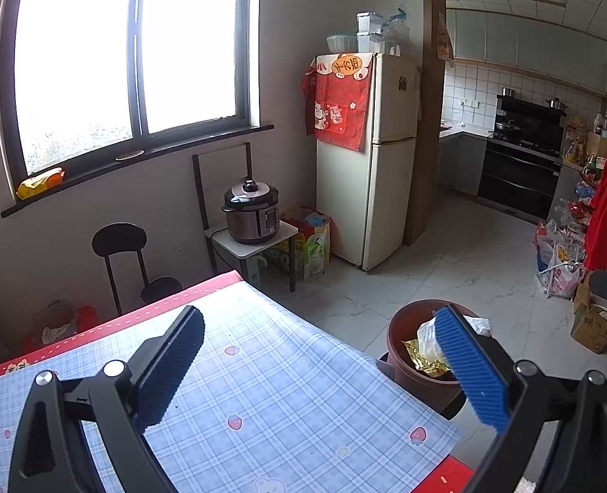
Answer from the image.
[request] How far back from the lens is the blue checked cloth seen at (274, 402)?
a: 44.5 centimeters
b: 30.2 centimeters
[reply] a
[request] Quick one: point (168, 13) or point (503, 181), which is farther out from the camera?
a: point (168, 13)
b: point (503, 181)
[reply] b
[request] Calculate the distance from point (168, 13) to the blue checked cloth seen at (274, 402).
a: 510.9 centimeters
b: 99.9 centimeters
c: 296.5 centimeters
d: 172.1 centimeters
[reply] d
